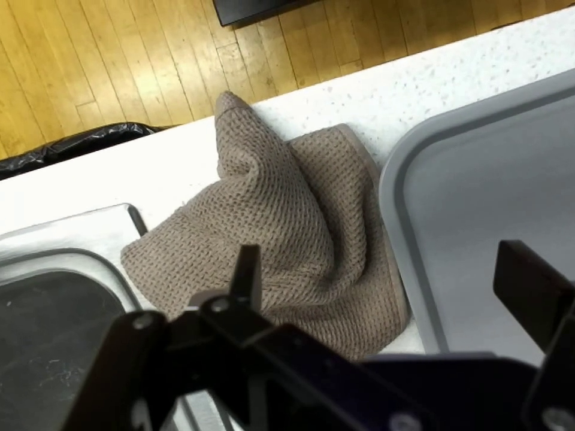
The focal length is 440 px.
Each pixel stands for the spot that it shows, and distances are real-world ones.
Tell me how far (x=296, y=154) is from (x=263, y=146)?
0.124 feet

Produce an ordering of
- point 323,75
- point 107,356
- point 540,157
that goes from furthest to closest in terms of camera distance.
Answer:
1. point 323,75
2. point 540,157
3. point 107,356

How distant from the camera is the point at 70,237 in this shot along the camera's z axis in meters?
0.348

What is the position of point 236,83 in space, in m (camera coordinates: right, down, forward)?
(-0.135, -0.349, 1.155)

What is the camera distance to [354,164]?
30.3 cm

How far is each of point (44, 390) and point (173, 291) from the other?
0.331m

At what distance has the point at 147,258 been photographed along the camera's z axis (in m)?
0.307

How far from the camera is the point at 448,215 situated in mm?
327

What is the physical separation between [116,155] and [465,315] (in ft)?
0.983

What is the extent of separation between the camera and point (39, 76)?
117.1 centimetres

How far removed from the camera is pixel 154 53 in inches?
44.95

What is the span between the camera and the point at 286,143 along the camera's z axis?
0.314 meters

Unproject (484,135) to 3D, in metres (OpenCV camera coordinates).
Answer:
(0.141, -0.057, 0.310)

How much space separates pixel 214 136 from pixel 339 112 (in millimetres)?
93

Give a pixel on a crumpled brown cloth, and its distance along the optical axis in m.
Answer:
(281, 222), 0.282 m

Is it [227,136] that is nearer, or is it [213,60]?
[227,136]

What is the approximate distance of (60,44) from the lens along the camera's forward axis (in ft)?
3.753

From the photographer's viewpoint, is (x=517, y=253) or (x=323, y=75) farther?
(x=323, y=75)

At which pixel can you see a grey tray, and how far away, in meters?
(507, 179), 0.318 meters
